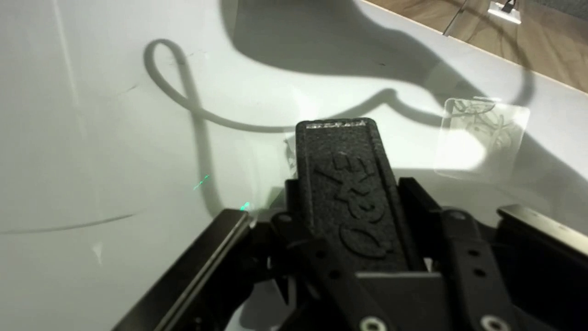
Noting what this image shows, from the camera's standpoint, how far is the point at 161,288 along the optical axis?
85 mm

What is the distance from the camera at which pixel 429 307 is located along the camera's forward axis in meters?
0.08

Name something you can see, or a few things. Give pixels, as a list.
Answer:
- black eraser (355, 193)

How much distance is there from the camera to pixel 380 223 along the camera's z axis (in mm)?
136

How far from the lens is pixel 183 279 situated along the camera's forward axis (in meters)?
0.09

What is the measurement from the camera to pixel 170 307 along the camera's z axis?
79 mm

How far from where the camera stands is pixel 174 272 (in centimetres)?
9.1
